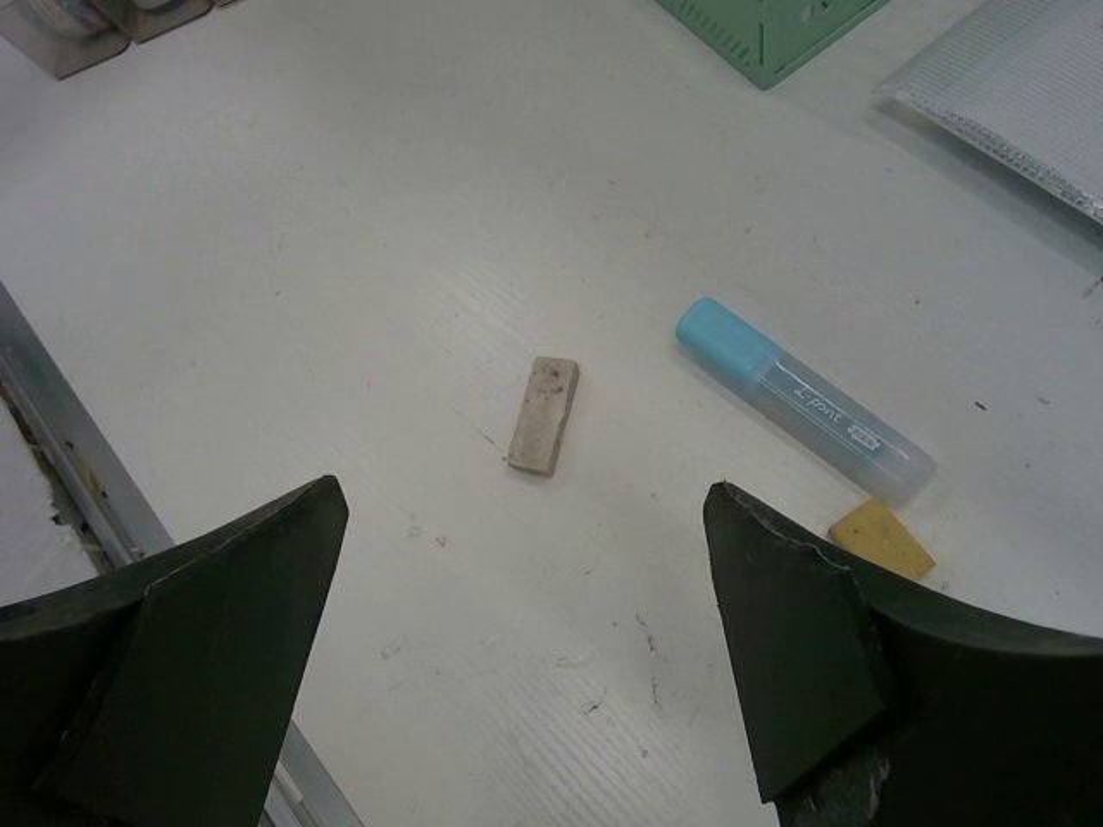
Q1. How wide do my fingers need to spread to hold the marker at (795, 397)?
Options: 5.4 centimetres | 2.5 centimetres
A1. 2.5 centimetres

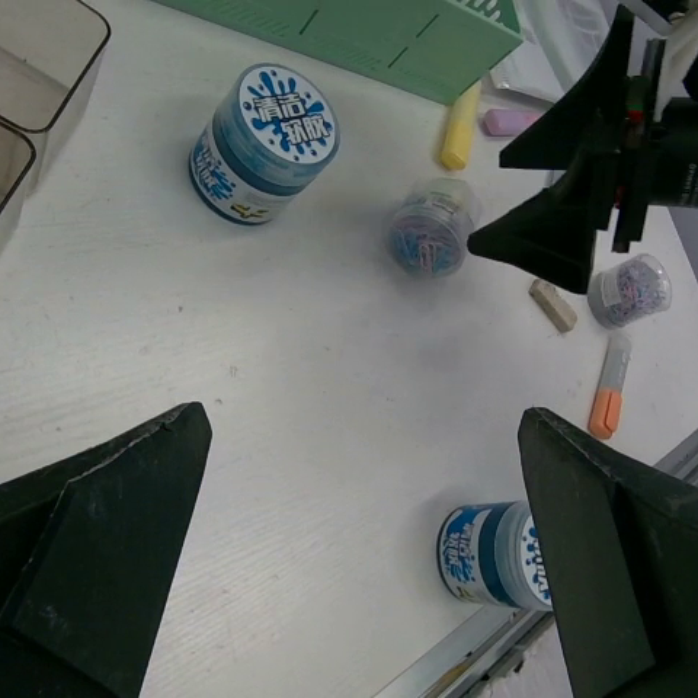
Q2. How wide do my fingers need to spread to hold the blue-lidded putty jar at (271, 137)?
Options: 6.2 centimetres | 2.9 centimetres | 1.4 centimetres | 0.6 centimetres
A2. 6.2 centimetres

